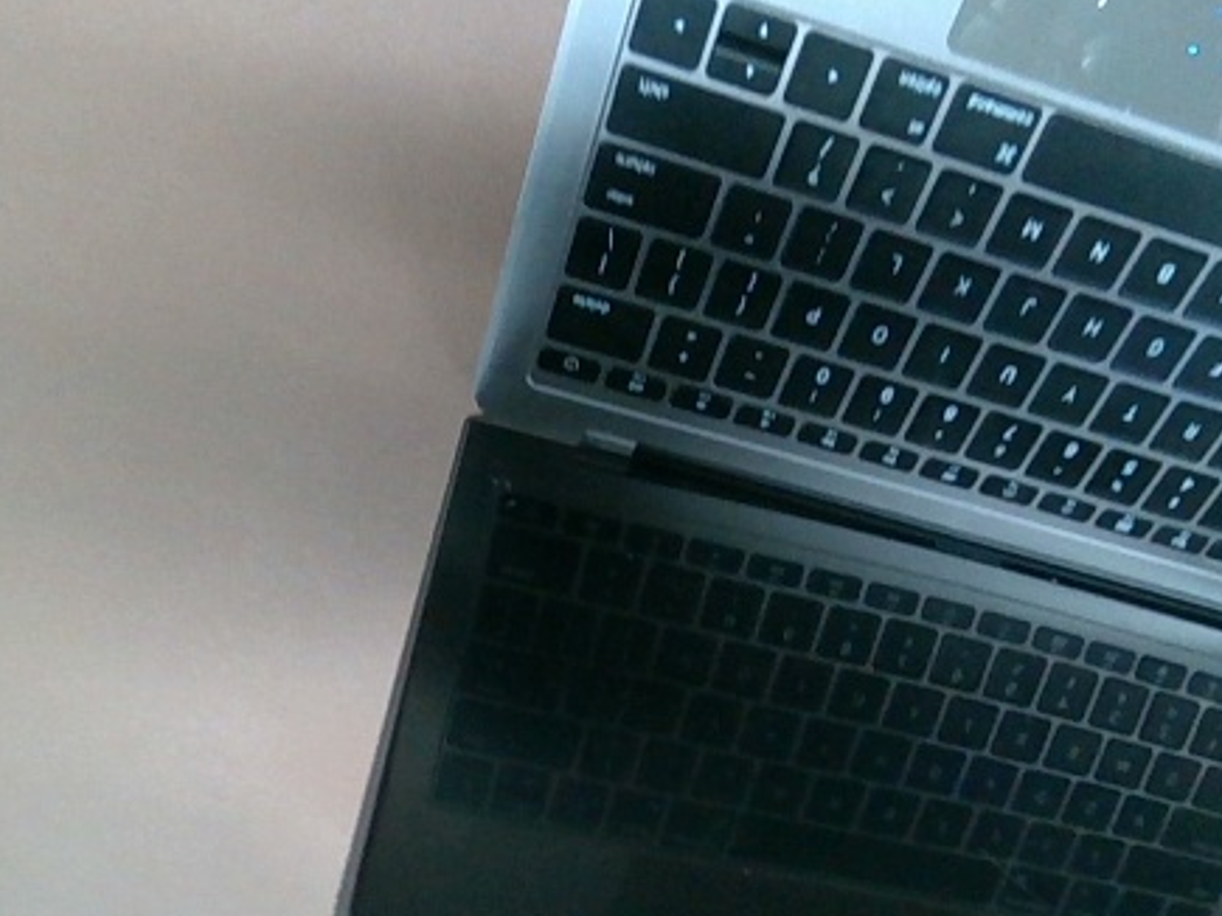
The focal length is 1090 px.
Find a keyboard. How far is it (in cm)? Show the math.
Pixel: (852, 254)
Edges: (977, 502), (1085, 121)
Size in pixels = sqrt((1085 - 977)^2 + (502 - 121)^2) = 396 px
True size ≈ 10.5 cm
Distance from the camera = focal length * true size / size in pixels = 1090 * 10.5 / 396 = 28.9 cm
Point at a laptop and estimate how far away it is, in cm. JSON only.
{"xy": [945, 521], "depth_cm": 32.3}
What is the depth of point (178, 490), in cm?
33.2
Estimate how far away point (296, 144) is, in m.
0.271
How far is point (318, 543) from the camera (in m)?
0.342
